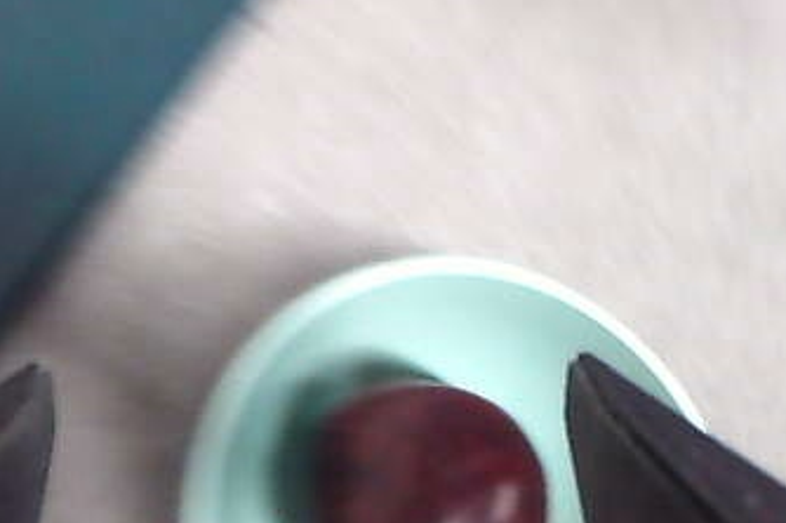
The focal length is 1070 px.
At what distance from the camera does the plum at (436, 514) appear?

9.0 inches

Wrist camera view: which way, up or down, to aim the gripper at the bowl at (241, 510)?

down

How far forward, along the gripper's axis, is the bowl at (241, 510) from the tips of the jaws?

4.5 inches

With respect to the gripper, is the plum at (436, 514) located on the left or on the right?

right

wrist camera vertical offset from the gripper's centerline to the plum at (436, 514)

down: 3.4 inches

